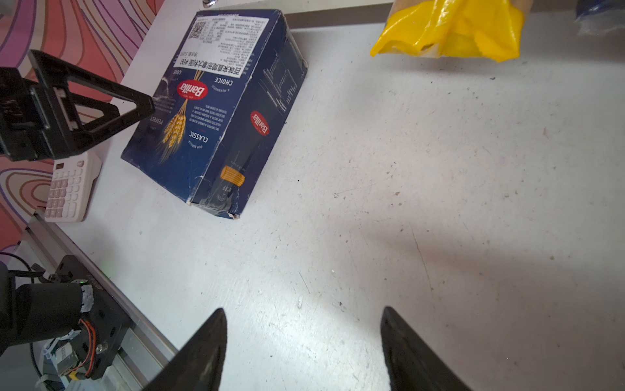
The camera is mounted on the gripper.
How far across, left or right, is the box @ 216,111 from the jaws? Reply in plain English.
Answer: Should be 8.5cm to the left.
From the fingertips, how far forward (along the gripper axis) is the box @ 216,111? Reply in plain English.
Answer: It's 16.1cm.
